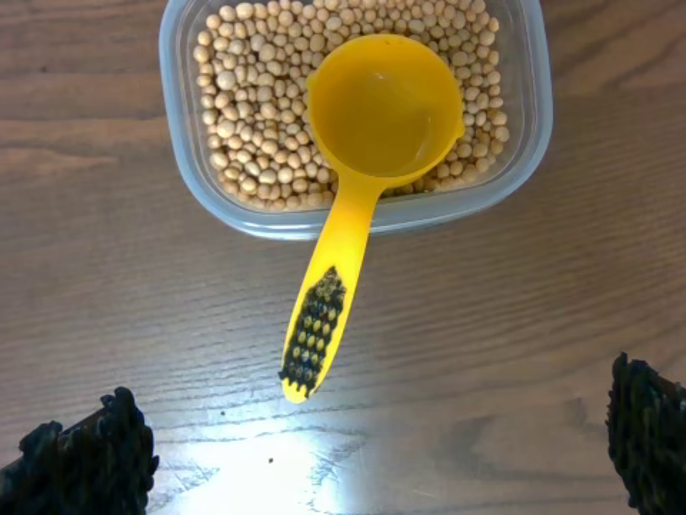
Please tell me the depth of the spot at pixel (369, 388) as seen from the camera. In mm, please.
It's roughly 272 millimetres from the lens.
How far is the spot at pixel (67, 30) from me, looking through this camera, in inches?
Close to 9.9 inches.
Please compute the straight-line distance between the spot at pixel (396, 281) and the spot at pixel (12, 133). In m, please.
Roughly 0.225 metres.
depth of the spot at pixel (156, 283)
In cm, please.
26.3 centimetres, roughly.
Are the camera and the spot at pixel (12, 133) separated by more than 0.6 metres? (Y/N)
N
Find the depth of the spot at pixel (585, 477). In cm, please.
28.1 centimetres or so.
